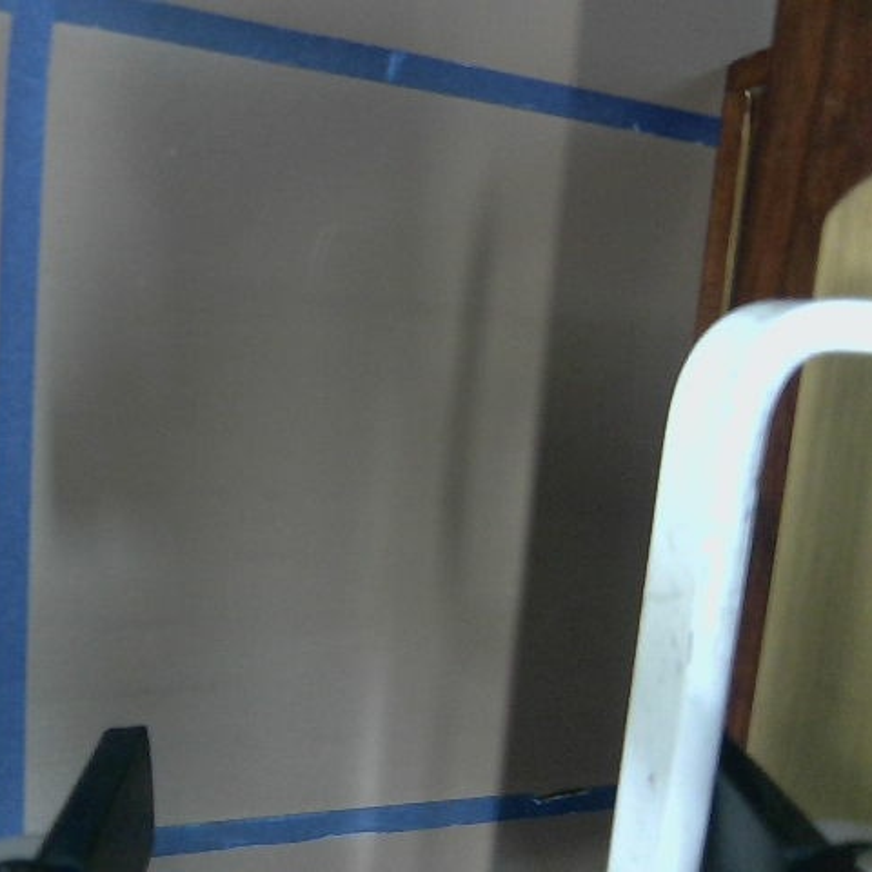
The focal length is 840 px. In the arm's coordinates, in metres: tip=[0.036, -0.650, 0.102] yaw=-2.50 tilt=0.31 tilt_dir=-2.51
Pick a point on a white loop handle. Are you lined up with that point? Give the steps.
White loop handle: at (685, 602)
Going straight down, the gripper lands at: (272, 587)
Offset right in the image ≈ 0.031 m
Offset up in the image ≈ 0.035 m
Image right, in the arm's axes = (cos(yaw), sin(yaw)) = (cos(-2.50), sin(-2.50)) = (-0.801, -0.598)
Image up, in the arm's axes = (-sin(yaw), cos(yaw)) = (0.598, -0.801)
Move = offset right · image right + offset up · image up = 0.031 · (-0.801, -0.598) + 0.035 · (0.598, -0.801) = (-0.004, -0.047) m
New position = tip + move = (0.036, -0.650) + (-0.004, -0.047) = (0.032, -0.697) m
Distance to move = √((-0.004)² + (-0.047)²) = 0.047 m
Lined up (within 0.02 m)? 0.047 ≥ 0.02, so no
